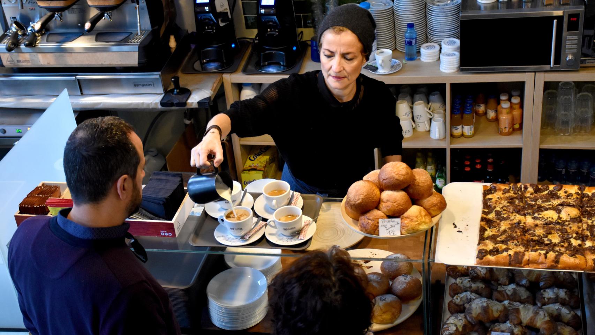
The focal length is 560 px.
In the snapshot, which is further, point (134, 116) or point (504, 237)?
point (134, 116)

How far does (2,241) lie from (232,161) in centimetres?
185

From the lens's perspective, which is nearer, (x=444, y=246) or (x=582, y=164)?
(x=444, y=246)

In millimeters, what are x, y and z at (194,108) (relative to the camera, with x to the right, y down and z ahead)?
(-764, -436, 4168)

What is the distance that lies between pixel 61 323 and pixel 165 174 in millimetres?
675

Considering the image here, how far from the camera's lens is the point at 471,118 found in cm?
354

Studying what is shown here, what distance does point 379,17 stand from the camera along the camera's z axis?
3549mm

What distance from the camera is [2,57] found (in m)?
3.57

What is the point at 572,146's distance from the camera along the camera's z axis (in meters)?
3.38

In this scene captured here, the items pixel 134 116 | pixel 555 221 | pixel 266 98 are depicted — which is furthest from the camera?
pixel 134 116

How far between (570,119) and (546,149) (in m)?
0.29

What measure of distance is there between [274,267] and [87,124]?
82cm

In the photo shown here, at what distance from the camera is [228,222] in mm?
1876

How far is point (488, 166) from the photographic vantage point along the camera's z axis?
3.68 metres

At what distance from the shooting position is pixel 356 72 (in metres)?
2.22

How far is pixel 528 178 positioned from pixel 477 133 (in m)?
0.42

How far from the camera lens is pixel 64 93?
2.62 m

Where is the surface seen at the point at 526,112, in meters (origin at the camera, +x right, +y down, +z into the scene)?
(1.36, -0.32, 3.36)

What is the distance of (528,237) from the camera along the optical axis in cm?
177

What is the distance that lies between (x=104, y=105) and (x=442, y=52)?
2.07 metres

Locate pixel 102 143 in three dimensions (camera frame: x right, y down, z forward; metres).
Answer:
(-0.54, -0.07, 1.55)

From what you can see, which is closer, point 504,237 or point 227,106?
point 504,237

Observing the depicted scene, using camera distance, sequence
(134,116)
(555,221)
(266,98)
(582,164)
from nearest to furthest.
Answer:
(555,221) < (266,98) < (582,164) < (134,116)
